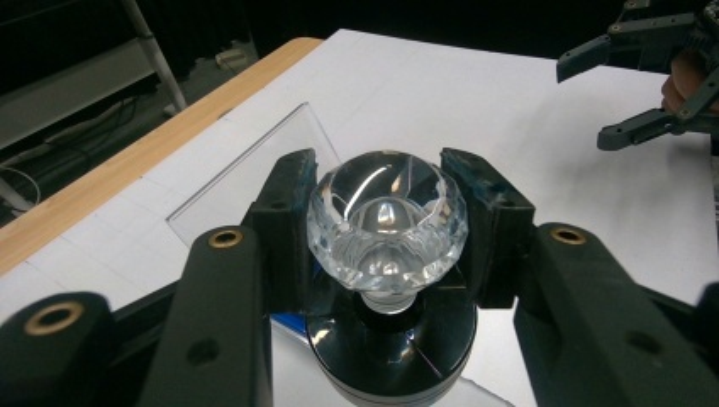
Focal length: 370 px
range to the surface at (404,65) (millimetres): 509
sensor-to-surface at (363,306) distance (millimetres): 99
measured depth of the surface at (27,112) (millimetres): 1320
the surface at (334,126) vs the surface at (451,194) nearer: surface at (451,194)
